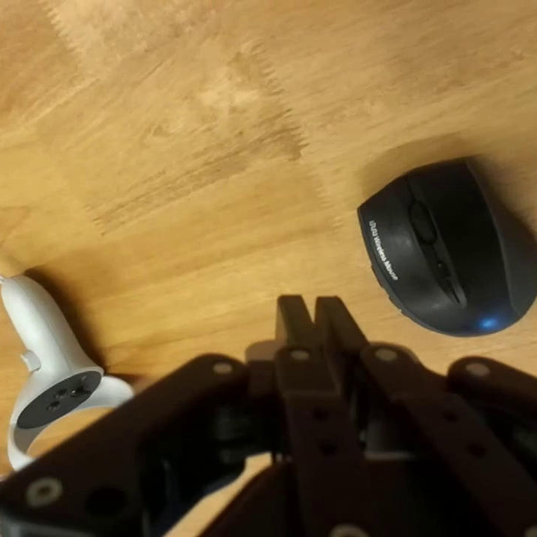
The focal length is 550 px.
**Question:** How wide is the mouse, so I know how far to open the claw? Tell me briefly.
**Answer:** 0.066 meters, roughly.

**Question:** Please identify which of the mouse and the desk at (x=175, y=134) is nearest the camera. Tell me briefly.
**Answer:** The mouse is closer to the camera.

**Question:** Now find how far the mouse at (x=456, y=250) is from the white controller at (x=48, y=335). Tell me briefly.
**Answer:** About 0.247 meters apart.

